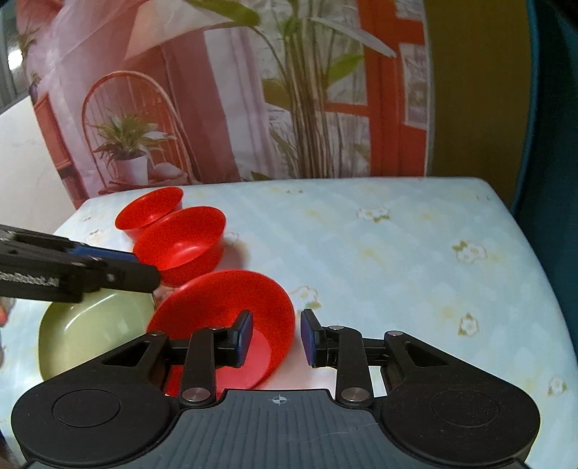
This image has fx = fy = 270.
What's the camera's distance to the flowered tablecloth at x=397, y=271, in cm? Approximately 25.6 cm.
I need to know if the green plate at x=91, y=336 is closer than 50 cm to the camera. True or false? True.
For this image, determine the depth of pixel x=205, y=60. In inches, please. Approximately 16.3 in.
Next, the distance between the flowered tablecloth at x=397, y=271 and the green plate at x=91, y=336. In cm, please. Approximately 34.3 cm.
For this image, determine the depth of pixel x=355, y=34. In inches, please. Approximately 12.3 in.
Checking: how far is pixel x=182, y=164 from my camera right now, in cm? Approximately 61.4 cm.
